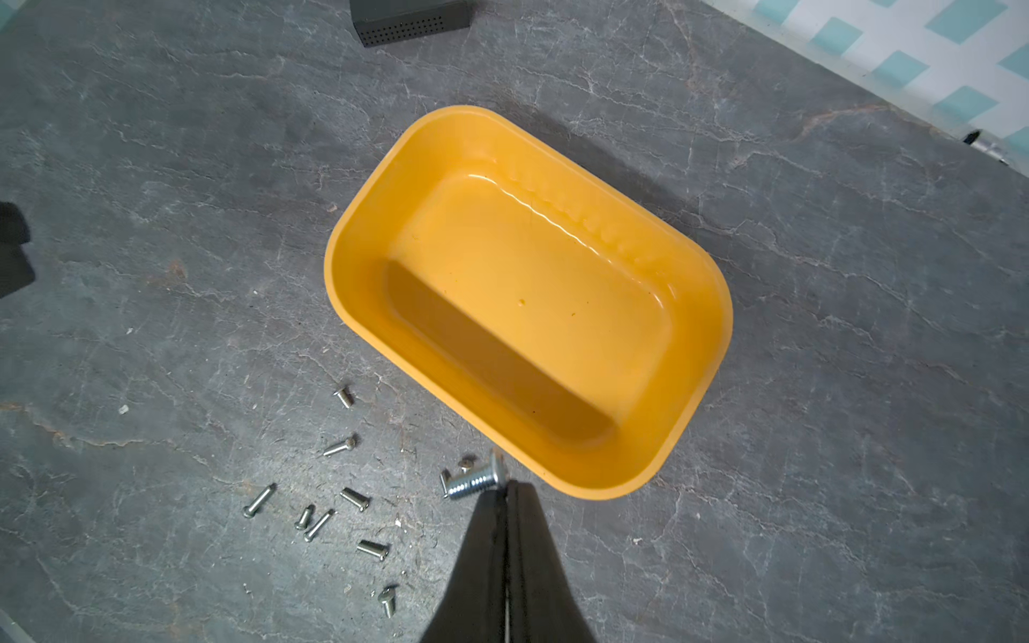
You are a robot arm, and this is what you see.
The distance from the camera to the yellow storage box is 11.5 inches.
The distance from the camera to the screw is 10.2 inches.
Side to side, the width of the yellow storage box is about 6.5 inches.
The length of the yellow storage box is about 9.7 inches.
